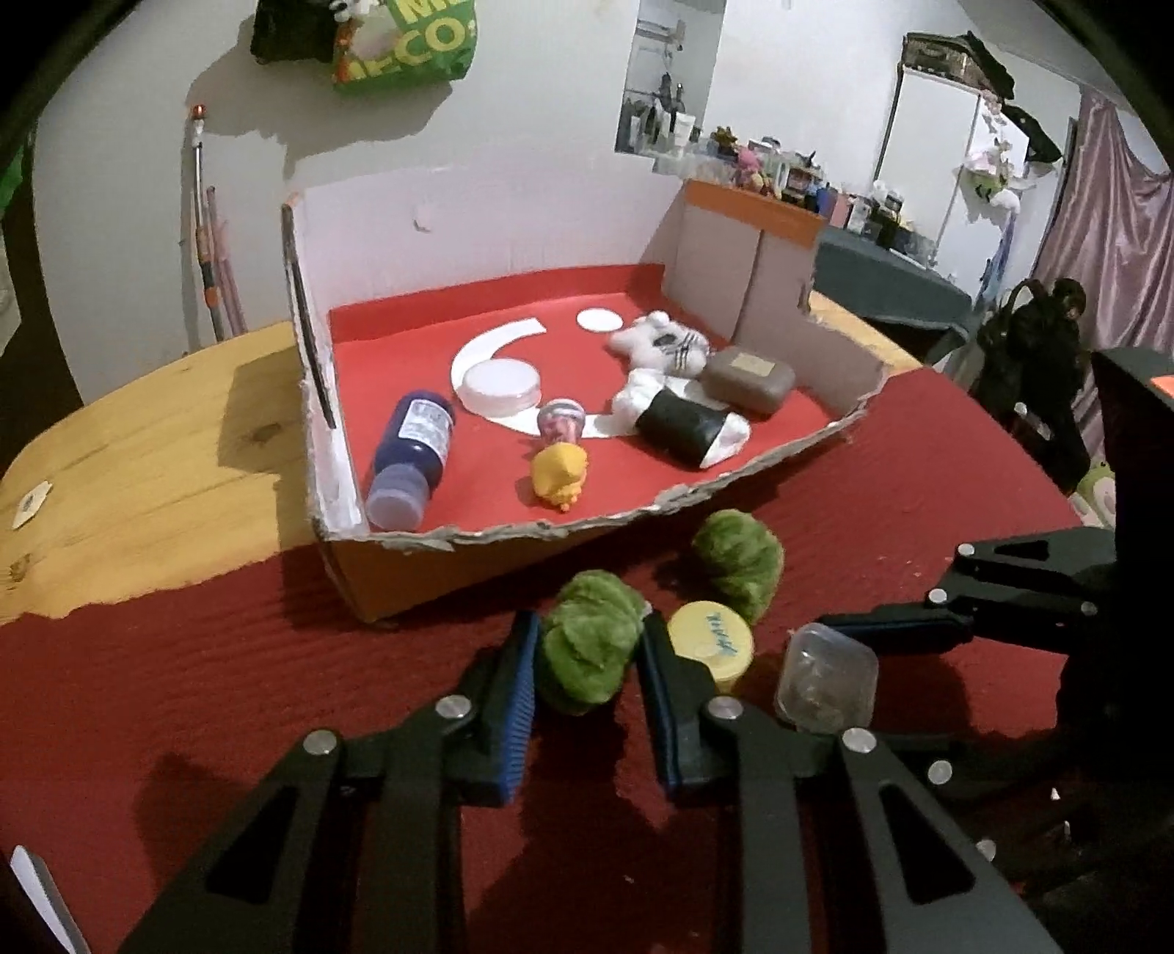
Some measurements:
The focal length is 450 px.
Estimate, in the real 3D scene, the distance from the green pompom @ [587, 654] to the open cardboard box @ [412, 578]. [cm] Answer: Approximately 5.8 cm.
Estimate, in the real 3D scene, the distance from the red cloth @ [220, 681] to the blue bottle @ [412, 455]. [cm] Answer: Approximately 11.4 cm.
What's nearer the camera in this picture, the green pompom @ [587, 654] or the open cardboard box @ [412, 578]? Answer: The closer one is the green pompom.
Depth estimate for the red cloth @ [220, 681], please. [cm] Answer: Estimated at 11.4 cm.
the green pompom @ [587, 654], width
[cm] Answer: 2.4 cm, roughly.
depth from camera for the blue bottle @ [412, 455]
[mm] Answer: I'd estimate 155 mm.
